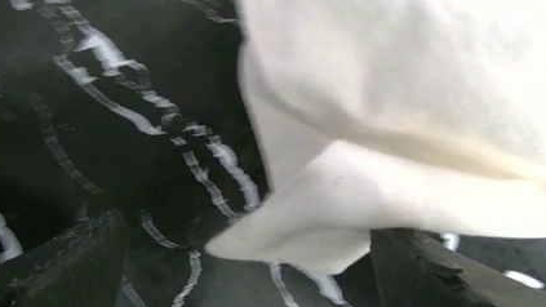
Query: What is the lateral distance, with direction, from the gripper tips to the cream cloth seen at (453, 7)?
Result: right by 4.9 centimeters
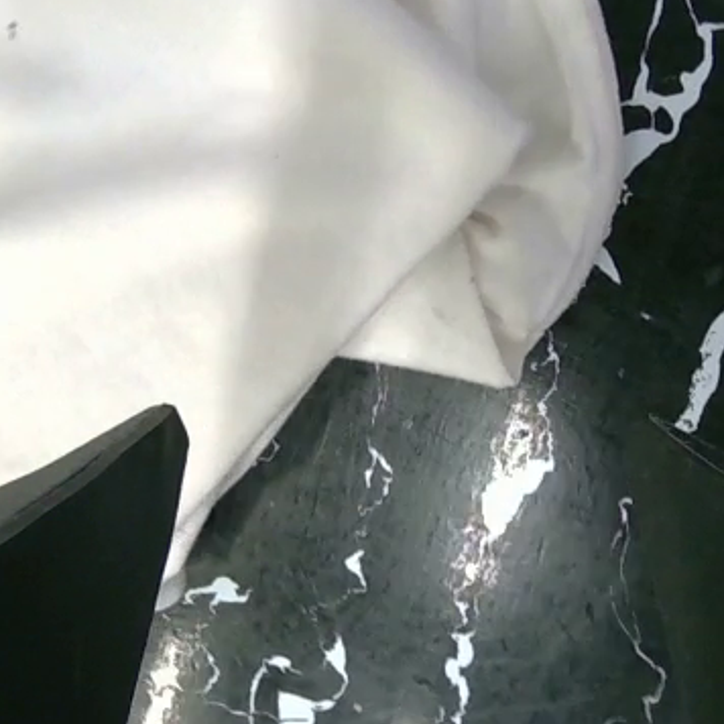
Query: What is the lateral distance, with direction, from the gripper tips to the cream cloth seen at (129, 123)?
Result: left by 6.3 centimeters
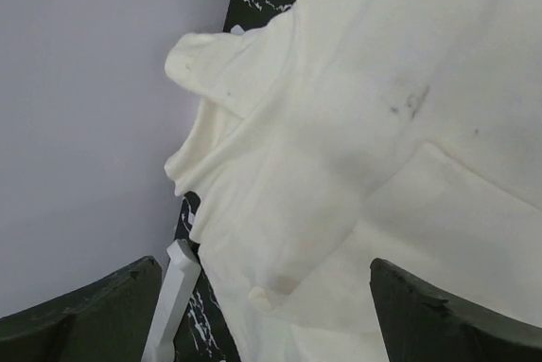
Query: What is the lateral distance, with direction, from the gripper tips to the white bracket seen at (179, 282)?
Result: left by 9.0 centimeters
